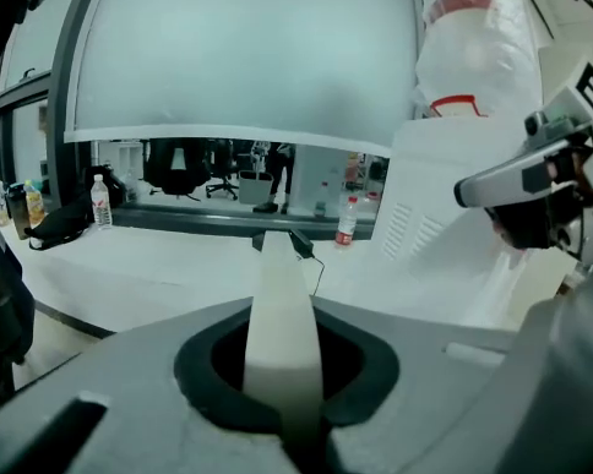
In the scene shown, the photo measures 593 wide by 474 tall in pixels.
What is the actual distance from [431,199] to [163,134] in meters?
0.852

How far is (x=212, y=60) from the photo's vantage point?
450 mm

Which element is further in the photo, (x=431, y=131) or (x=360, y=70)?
(x=360, y=70)

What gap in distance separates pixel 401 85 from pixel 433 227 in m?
0.809

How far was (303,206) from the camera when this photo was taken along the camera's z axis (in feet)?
3.236

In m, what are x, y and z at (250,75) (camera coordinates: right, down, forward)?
(-0.163, -0.596, 0.510)

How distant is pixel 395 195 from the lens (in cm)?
38.1

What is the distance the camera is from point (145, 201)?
2.475 feet

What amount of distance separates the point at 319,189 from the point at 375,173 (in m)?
0.341

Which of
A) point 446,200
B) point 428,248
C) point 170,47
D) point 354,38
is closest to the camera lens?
point 446,200

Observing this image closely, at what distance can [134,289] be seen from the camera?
1.287 ft

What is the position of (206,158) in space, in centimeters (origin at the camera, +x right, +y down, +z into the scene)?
(-58.5, -49.9, 103.9)

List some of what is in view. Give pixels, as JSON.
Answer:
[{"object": "white handle", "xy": [283, 311]}]

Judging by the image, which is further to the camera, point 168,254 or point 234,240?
point 234,240

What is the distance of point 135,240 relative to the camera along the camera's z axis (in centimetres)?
53.8

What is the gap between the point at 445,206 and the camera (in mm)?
263

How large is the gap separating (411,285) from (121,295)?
2.170ft

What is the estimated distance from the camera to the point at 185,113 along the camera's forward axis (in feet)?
1.712
